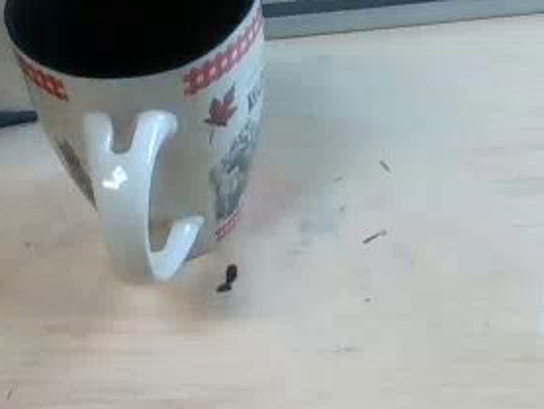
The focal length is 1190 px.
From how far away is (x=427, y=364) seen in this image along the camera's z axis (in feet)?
1.320

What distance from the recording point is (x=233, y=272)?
1.438ft

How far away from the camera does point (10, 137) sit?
1.643ft

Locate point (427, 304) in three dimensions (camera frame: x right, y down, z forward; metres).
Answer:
(0.055, 0.035, 0.421)

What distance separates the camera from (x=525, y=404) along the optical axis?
388 mm

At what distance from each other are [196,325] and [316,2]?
17.1 cm

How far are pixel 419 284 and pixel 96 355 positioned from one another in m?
0.117

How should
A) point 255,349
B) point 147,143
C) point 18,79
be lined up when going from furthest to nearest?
point 18,79 → point 255,349 → point 147,143

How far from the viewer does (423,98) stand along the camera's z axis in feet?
1.636

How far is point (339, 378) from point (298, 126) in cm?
13.0

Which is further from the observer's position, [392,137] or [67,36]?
[392,137]

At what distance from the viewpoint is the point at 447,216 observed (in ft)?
1.477

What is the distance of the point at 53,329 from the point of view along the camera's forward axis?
426 mm

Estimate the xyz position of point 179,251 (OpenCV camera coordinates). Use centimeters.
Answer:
(-3.1, 1.6, 39.6)

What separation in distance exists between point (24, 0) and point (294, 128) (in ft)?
0.465

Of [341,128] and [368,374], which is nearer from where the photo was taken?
[368,374]

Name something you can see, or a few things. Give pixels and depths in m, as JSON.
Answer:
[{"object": "mug", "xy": [159, 106], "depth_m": 0.363}, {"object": "desk", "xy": [423, 363], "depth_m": 0.403}]

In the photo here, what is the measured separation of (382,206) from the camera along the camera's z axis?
45.7cm
